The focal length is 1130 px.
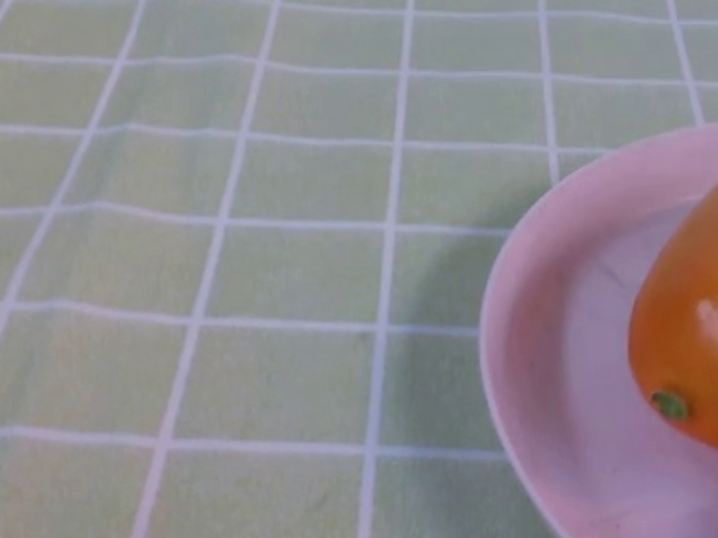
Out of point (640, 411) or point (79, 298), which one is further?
point (79, 298)

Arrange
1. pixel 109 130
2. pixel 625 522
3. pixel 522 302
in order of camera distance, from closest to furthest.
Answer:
1. pixel 625 522
2. pixel 522 302
3. pixel 109 130

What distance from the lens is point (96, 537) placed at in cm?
24.7

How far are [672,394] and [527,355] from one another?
0.043 meters

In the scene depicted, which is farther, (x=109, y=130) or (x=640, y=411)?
(x=109, y=130)

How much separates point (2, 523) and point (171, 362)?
0.054 meters

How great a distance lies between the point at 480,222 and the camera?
319mm

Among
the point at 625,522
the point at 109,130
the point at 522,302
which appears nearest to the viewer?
the point at 625,522

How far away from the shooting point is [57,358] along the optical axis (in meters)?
0.285

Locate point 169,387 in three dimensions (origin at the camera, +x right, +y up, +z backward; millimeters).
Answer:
(-45, -28, -277)

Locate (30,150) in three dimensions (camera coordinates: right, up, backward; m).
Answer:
(-0.098, 0.036, -0.349)

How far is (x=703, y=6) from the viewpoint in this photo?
40.3cm

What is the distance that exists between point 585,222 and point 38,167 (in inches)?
6.38

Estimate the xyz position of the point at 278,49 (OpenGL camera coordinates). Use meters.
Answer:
(-0.027, 0.075, -0.388)

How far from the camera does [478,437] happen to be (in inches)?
10.33

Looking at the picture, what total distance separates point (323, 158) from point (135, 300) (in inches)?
2.99

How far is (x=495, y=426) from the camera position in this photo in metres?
0.249

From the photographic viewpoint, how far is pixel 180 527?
247mm

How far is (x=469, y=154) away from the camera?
0.342m

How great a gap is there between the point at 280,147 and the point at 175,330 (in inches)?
3.18

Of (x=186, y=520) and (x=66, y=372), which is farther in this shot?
(x=66, y=372)

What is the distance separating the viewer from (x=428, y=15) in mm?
403

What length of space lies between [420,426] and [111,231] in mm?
110
